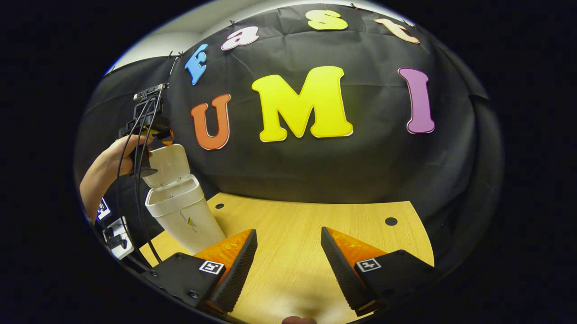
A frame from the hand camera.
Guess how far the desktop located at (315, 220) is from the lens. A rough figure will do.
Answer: Approximately 0.57 meters.
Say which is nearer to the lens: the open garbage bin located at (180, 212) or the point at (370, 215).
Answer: The open garbage bin located at (180, 212).
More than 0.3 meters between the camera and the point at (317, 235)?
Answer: Yes.
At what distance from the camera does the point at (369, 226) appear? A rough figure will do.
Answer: Approximately 0.47 meters.
